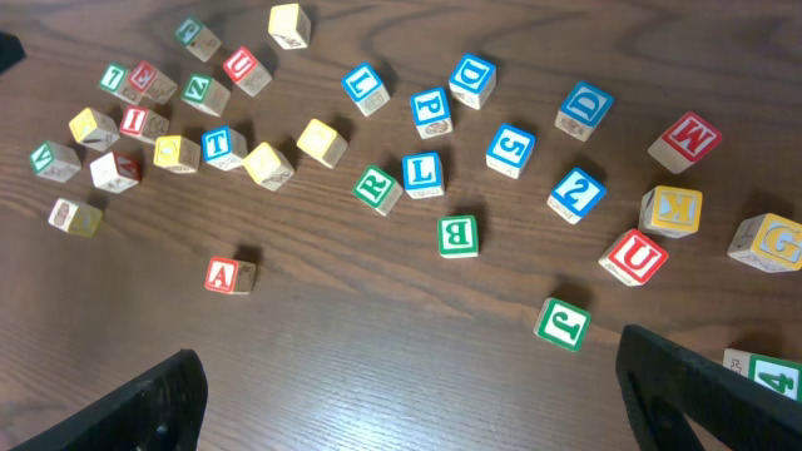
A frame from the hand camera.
**Question:** What's the lateral misalignment of the cube @ (633, 258) relative to the jaws?
A. right 0.17 m
B. left 0.17 m
**Answer:** A.

**Question:** Estimate the straight-line distance from the gripper tips to the block @ (767, 239).
A. 0.31 m
B. 0.56 m
**Answer:** A.

**Question:** Going 0.39 m along the direction the fingers point: short of the cube @ (633, 258) still?
A. No
B. Yes
**Answer:** A.

